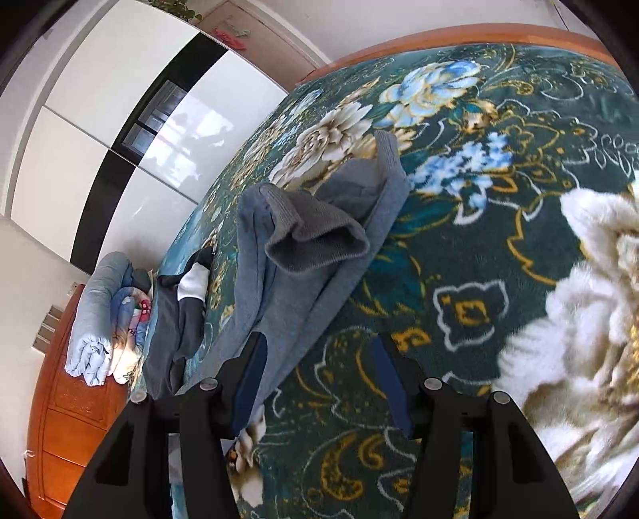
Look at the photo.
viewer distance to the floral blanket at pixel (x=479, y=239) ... 6 inches
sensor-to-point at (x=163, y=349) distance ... 20 inches
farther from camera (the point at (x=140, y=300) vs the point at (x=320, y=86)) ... the point at (x=140, y=300)
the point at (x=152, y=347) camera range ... 21 inches
